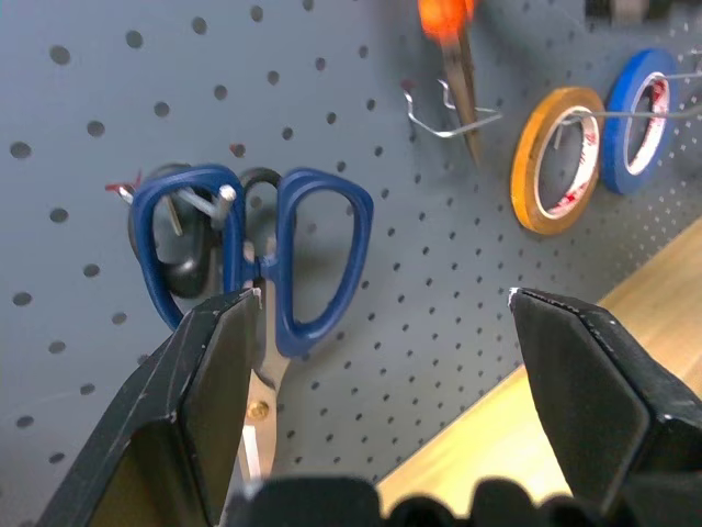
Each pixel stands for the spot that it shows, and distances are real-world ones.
Operator: Tell me the distance between the point at 375,115 and the point at 65,280. Roughly is fine. Tell me briefly.
Robot: Estimated: 0.17 meters.
Operator: Along the viewing direction, how far away is the point at 363,201? Roughly is fine. Tell me briefly.
Robot: It's about 0.21 meters away.
Operator: Determine whether the point at 632,129 or the point at 127,27 is closer to the camera. Tell me briefly.
Robot: The point at 127,27 is closest.
Operator: Depth of the point at 54,284 from the viewer? Roughly is fine. Tell me briefly.
Robot: The depth is 0.17 meters.
Operator: Quick one: depth of the point at 33,397? Roughly is fine. Tell me briefly.
Robot: It's about 0.18 meters away.
Operator: What distance is the point at 65,280 from the camera at? Roughly is fine. Tell me briefly.
Robot: It's 0.17 meters away.
Operator: 0.3 meters — is the point at 375,115 closer than that to the camera?
Robot: yep
